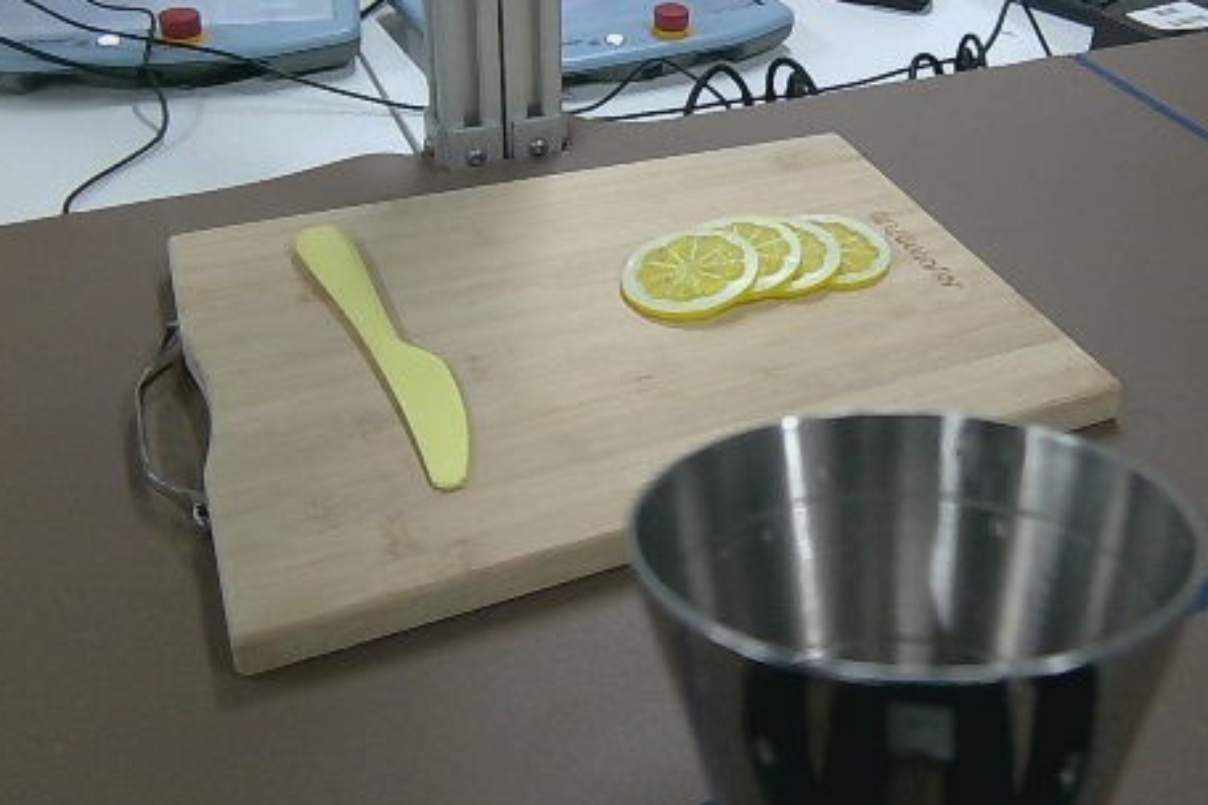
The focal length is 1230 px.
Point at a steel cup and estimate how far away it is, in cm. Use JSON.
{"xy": [923, 613], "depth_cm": 15.5}
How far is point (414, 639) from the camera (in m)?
0.376
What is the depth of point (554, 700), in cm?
36.2
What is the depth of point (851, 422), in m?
0.154
